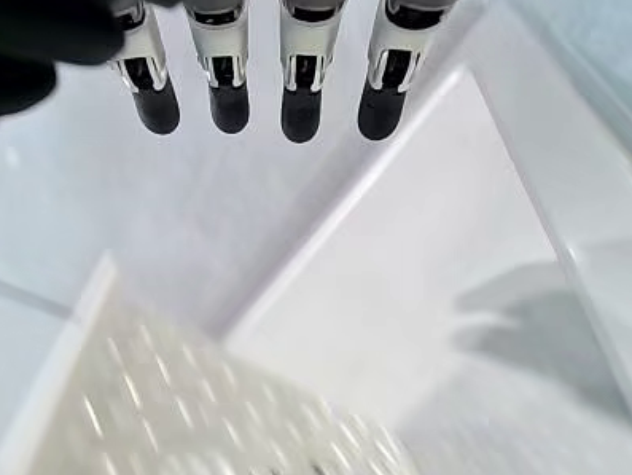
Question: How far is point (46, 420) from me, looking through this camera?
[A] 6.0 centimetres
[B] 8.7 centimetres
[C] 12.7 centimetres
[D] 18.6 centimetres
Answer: D

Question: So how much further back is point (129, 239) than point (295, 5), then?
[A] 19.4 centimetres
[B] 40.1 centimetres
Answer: B

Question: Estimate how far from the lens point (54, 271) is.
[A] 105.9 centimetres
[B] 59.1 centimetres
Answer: B

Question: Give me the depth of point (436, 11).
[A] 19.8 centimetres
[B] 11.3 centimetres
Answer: B

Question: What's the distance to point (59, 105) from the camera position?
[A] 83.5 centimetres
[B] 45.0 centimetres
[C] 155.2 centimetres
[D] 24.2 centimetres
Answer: B

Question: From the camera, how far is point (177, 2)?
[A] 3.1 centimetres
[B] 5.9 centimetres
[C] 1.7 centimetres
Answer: B

